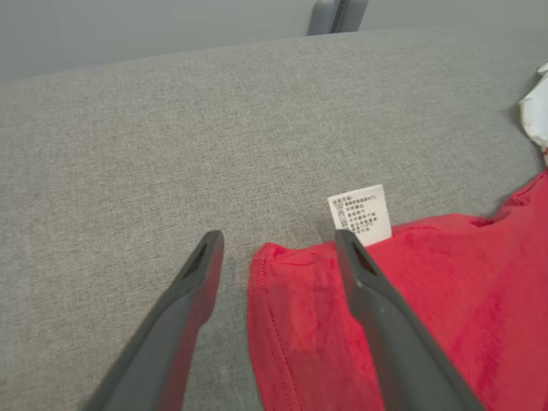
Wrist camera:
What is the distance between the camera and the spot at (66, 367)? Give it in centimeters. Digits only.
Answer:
13.6
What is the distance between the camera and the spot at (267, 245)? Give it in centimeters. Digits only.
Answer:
15.4
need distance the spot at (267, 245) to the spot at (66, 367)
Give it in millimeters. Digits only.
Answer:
113
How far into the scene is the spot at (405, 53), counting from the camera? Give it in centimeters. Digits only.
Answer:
25.7
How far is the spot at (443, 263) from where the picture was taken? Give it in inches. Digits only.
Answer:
5.9
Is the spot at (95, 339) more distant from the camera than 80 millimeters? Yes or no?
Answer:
Yes.
